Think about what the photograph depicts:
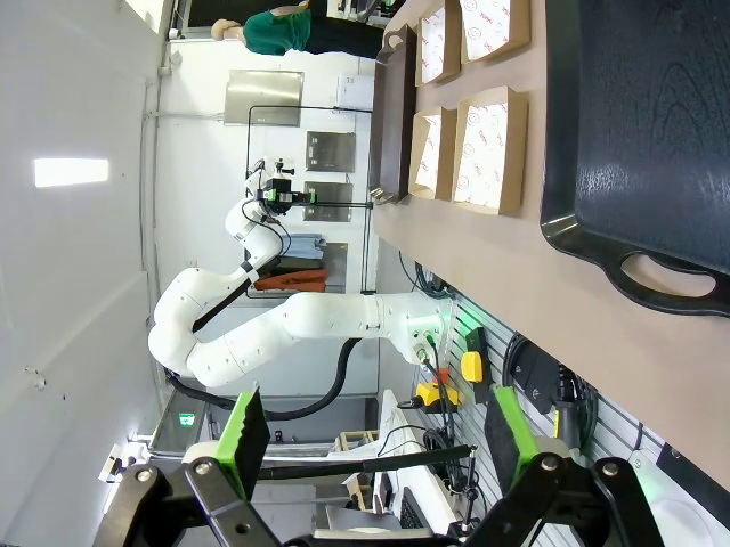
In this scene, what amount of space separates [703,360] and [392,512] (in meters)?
1.179

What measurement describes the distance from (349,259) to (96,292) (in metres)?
2.689

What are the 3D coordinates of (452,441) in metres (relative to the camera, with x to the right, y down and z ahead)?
(0.187, 0.364, 0.890)

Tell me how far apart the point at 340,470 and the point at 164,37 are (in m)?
4.680

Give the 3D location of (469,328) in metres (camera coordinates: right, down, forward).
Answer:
(0.215, 0.100, 0.882)

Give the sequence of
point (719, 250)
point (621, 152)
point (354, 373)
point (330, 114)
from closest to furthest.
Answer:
point (719, 250) < point (621, 152) < point (330, 114) < point (354, 373)

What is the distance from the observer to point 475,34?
0.455 meters

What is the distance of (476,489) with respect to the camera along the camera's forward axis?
2.339 ft

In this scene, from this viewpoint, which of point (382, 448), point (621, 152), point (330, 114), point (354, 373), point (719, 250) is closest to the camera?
point (719, 250)

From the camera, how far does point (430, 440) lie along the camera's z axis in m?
0.970

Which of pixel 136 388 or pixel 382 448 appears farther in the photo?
pixel 136 388

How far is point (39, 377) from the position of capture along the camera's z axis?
5.978 ft

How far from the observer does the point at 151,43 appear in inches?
127.57

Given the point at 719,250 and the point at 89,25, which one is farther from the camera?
the point at 89,25

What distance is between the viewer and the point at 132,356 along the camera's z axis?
3469mm

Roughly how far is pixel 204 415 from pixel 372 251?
2.790m

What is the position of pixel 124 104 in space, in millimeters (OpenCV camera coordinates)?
(-2174, -1583, 2973)

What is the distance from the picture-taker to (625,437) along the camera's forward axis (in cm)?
41.9

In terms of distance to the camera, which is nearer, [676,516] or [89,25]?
[676,516]

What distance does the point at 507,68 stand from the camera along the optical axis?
0.432 metres

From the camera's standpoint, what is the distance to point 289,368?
4595mm

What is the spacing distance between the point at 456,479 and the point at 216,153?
4.091 metres

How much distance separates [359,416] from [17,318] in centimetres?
388.5
